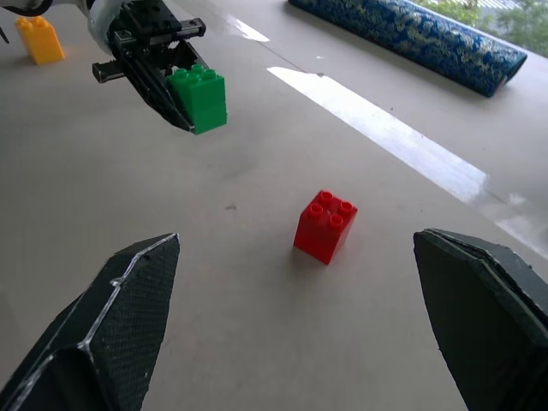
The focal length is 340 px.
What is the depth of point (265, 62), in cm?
44.6
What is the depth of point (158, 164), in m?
0.29
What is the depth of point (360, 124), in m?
0.37
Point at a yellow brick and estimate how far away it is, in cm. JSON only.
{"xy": [40, 42], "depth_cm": 37.6}
